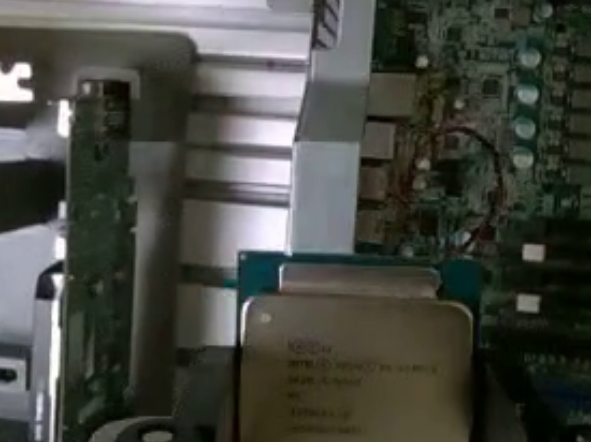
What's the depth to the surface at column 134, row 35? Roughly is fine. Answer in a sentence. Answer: From the lens, the surface at column 134, row 35 is about 0.38 meters away.
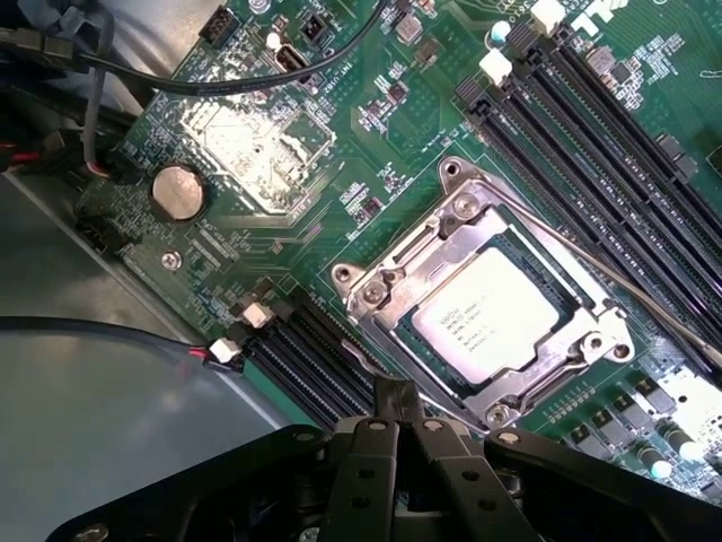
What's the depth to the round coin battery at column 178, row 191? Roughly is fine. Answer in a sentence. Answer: From the lens, the round coin battery at column 178, row 191 is about 0.17 meters away.
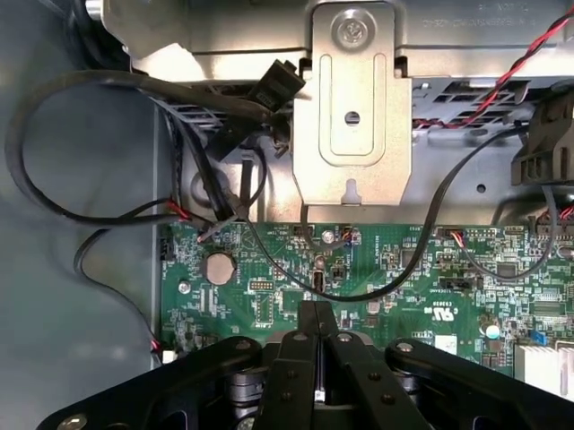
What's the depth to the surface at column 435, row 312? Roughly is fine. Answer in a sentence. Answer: From the lens, the surface at column 435, row 312 is about 0.22 meters away.
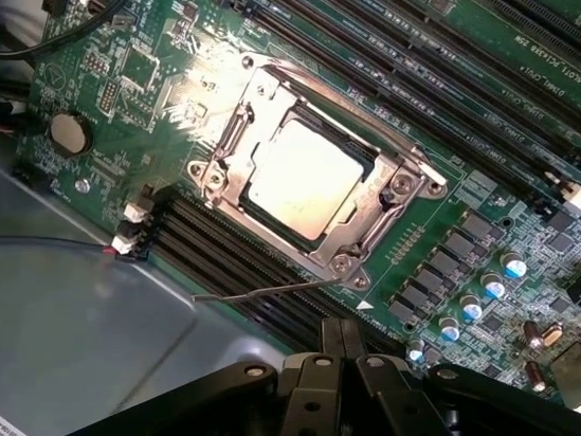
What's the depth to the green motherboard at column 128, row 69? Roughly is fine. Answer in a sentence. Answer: From the lens, the green motherboard at column 128, row 69 is about 0.19 meters away.
